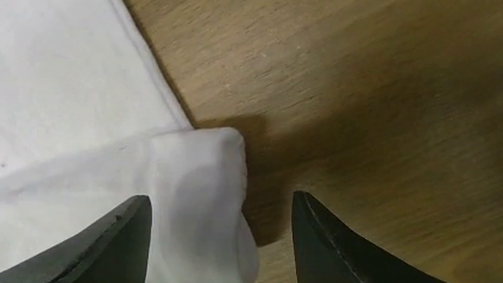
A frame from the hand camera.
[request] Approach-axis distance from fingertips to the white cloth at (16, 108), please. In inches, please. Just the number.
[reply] 2.5
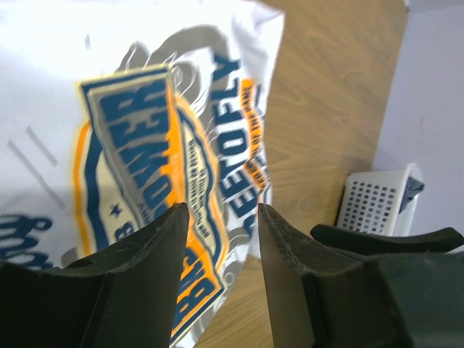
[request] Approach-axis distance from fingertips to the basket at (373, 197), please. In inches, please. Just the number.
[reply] 8.2
